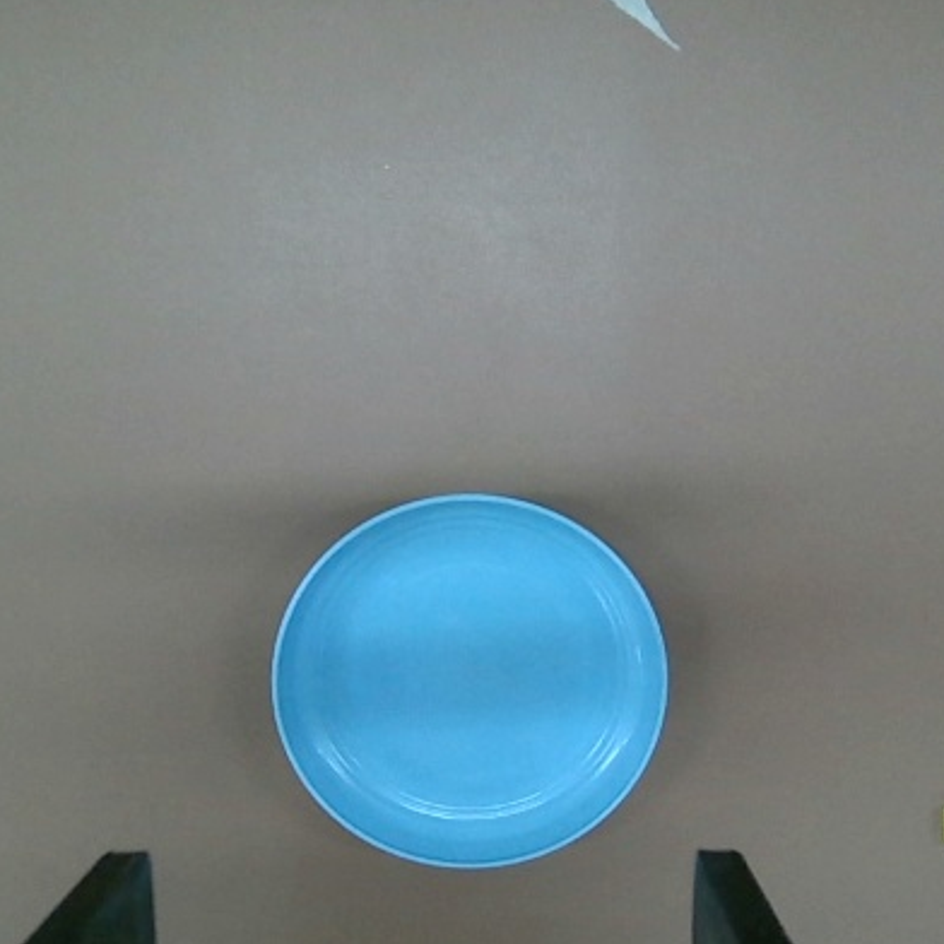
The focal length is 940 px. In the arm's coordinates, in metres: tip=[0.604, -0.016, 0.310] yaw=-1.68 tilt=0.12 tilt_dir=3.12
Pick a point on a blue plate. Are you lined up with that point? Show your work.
Blue plate: pixel (473, 668)
Going straight down, the gripper lands at: (456, 517)
Error right in the image ~ 0.007 m
Error up in the image ~ -0.082 m
Image right, in the arm's axes = (cos(yaw), sin(yaw)) = (cos(-1.68), sin(-1.68)) = (-0.109, -0.994)
Image up, in the arm's axes = (-sin(yaw), cos(yaw)) = (0.994, -0.109)
Move = error right * image right + error up * image up = 0.007 * (-0.109, -0.994) + (-0.082) * (0.994, -0.109) = (-0.082, 0.002) m
Goal = tip + move = (0.604, -0.016) + (-0.082, 0.002) = (0.522, -0.014) m
Distance to move = sqrt((-0.082)**2 + 0.002**2) = 0.082 m
Lined up (within 0.02 m)? 0.082 >= 0.02, so no
